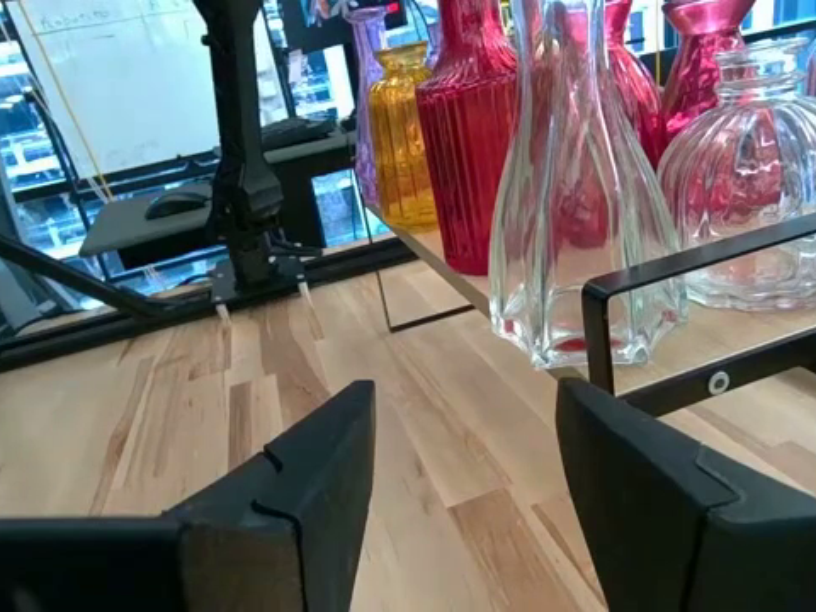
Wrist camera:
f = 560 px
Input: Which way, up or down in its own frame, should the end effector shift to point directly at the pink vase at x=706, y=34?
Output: Up
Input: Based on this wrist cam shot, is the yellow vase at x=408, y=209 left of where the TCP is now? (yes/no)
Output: Yes
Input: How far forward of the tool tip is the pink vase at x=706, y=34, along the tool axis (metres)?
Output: 0.188 m
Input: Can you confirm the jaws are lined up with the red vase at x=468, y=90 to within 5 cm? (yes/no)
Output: No
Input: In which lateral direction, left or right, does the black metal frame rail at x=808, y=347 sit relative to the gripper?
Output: Right
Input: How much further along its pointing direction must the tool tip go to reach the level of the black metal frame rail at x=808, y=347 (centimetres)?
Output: 5.7 cm
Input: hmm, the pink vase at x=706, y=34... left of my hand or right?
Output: Right
